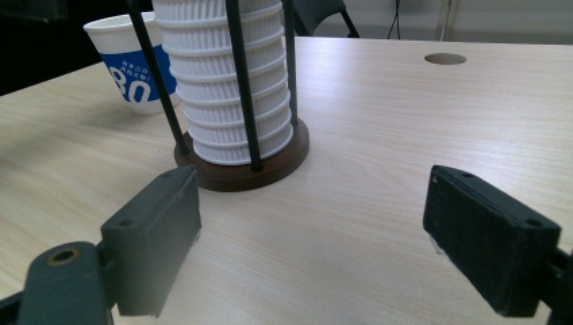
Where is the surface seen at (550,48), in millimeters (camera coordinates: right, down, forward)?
(341, -146, 376)

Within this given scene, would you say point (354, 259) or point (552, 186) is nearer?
point (354, 259)

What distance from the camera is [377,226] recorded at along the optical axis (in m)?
0.165

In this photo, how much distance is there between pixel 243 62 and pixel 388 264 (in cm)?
12.8

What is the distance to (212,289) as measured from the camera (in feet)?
0.469

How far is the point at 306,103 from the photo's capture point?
30.6 centimetres

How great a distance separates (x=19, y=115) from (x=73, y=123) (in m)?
0.095

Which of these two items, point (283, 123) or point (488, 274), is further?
point (283, 123)

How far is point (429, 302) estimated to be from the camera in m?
0.129

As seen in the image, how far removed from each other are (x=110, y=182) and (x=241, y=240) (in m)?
0.127

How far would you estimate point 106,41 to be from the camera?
0.269 metres

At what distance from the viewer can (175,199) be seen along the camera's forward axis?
0.255 ft

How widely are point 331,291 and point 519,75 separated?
1.088ft

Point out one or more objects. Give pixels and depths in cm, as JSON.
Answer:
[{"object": "paper cup", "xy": [131, 64], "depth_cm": 28.3}]

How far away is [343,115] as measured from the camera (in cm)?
27.6

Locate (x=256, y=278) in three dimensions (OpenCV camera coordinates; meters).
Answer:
(-0.015, 0.058, 0.146)

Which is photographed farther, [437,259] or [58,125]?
[58,125]

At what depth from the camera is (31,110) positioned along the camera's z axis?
1.197 feet
